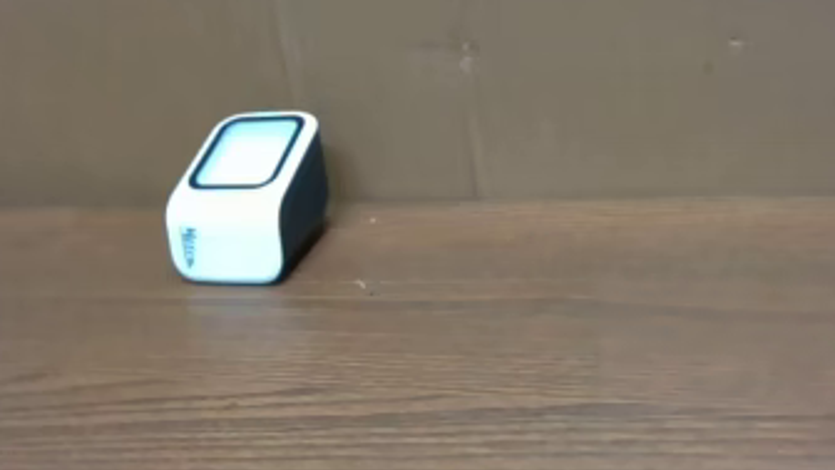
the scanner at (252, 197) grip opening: 11.6 centimetres.
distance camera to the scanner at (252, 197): 55.3 centimetres.
